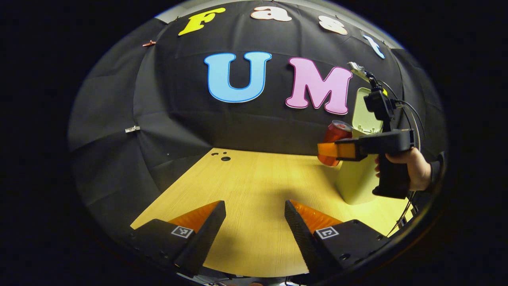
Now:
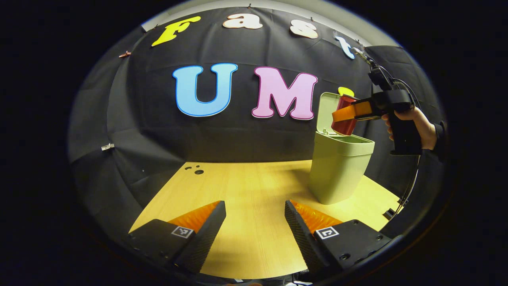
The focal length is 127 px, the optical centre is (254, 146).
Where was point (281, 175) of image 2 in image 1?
[309, 170]
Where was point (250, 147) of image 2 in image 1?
[281, 138]
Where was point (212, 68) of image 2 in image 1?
[246, 56]
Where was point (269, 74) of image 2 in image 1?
[304, 65]
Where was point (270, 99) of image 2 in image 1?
[304, 90]
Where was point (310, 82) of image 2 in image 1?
[345, 76]
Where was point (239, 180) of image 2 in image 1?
[267, 170]
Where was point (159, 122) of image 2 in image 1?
[189, 107]
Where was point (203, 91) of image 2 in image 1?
[236, 78]
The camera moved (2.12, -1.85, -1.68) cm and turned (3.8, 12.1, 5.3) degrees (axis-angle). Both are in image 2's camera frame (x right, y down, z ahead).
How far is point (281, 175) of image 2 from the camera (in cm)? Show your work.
Same point in image 1: (309, 170)
Lens distortion: too large to triangulate
Depth ≈ 66.3 cm
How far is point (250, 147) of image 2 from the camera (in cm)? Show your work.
Same point in image 1: (281, 138)
Lens distortion: small
Corrected for the turn = (281, 138) rotated by (-3.8, -12.1, -5.3) degrees = (253, 145)
Parallax in x = 253 - 250 = 3 px, too small to triangulate
Depth ≈ 72.9 cm
